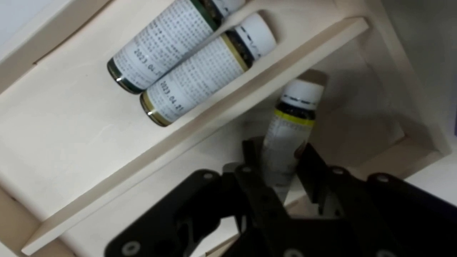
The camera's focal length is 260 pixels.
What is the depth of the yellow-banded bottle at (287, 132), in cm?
14.2
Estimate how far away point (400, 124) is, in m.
0.163
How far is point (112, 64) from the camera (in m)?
0.136
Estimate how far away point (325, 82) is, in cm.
15.6
